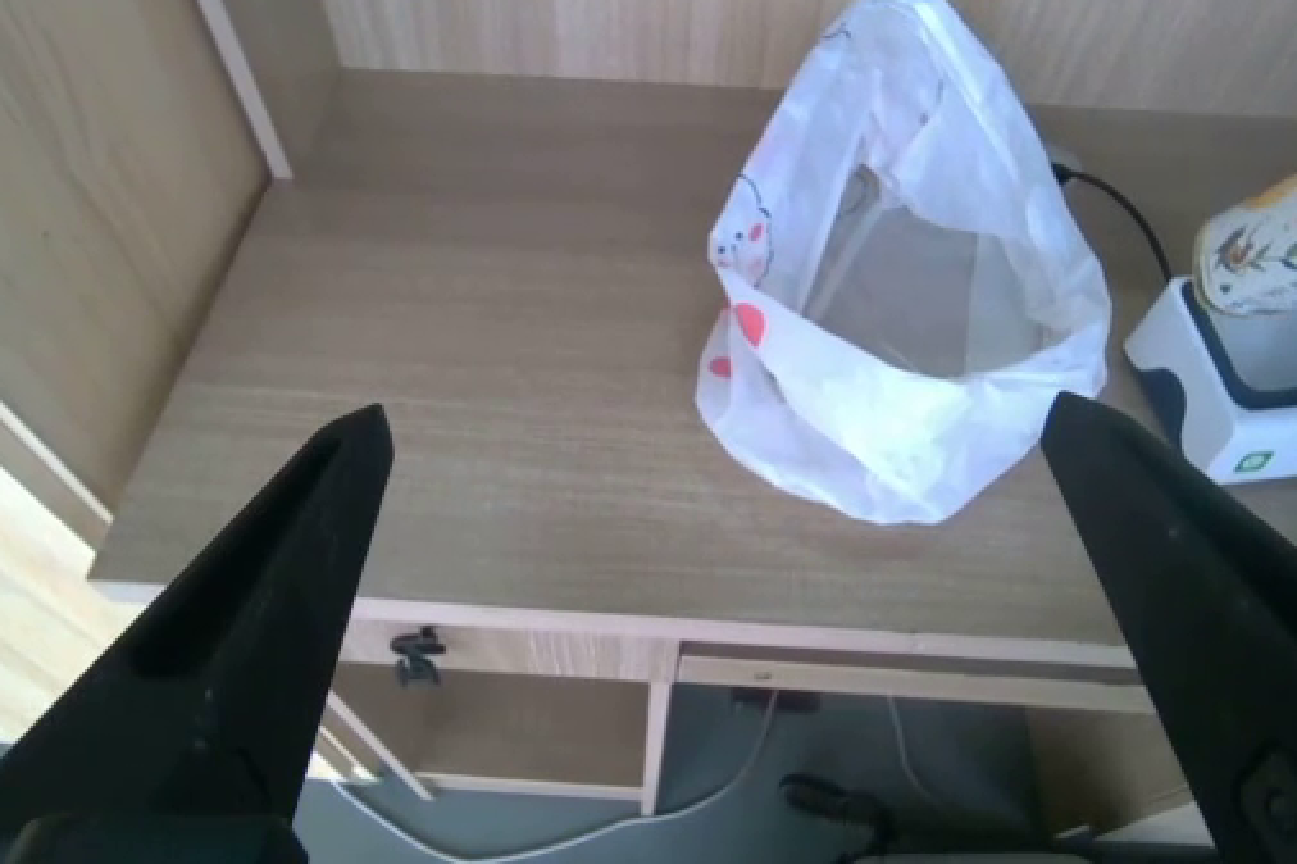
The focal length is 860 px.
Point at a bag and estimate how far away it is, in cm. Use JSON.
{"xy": [911, 324], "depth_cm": 54.5}
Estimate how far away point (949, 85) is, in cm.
54.8
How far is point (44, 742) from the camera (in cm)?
7.3
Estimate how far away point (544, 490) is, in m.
0.48
